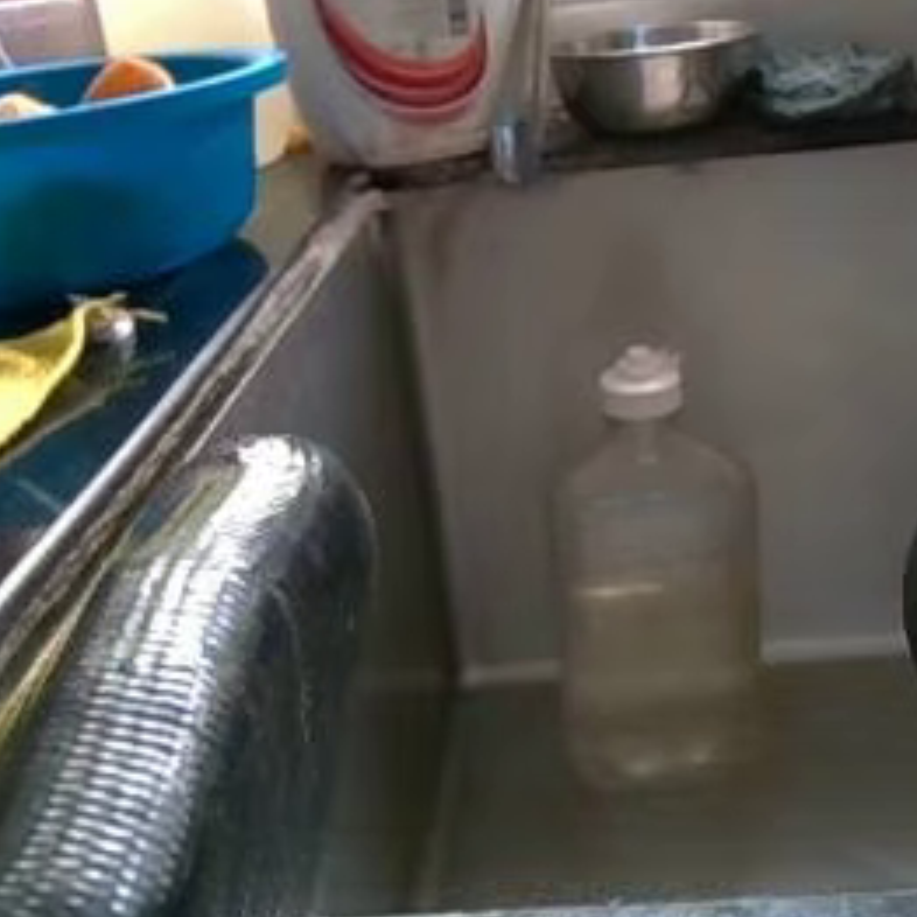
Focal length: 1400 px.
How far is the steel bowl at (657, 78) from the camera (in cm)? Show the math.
Physical size ≈ 7.3 cm
Opposite edges: (558, 85), (750, 72)
Size in pixels = √((750 - 558)² + (85 - 72)²) = 192 px
Depth = focal length · physical size / size in pixels = 1400 · 7.3 / 192 = 53.2 cm
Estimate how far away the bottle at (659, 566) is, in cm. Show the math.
Physical size ≈ 7.6 cm
Opposite edges: (562, 571), (754, 563)
Size in pixels = √((754 - 562)² + (571 - 563)²) = 192 px
Depth = focal length · physical size / size in pixels = 1400 · 7.6 / 192 = 55.4 cm
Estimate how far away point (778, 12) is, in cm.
55.6
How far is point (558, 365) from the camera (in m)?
0.568
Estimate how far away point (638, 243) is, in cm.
54.9
